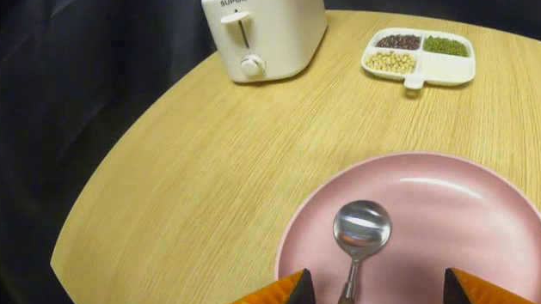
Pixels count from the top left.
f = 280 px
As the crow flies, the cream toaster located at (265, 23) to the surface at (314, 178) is 229 mm.
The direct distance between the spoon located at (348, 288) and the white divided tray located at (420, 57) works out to 349 mm.
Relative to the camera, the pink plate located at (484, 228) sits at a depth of 165 mm.
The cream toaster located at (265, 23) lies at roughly 327 mm from the camera.
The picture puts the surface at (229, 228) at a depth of 261 mm.
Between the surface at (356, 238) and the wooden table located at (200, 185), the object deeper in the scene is the wooden table located at (200, 185).
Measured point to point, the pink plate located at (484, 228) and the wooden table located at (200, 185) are 286 mm apart.
